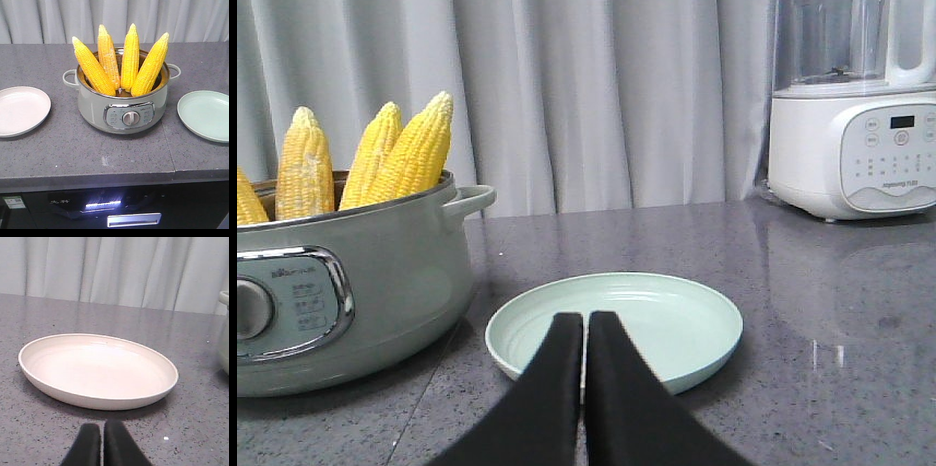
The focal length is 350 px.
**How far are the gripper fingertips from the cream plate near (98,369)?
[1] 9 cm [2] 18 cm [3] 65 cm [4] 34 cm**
[4]

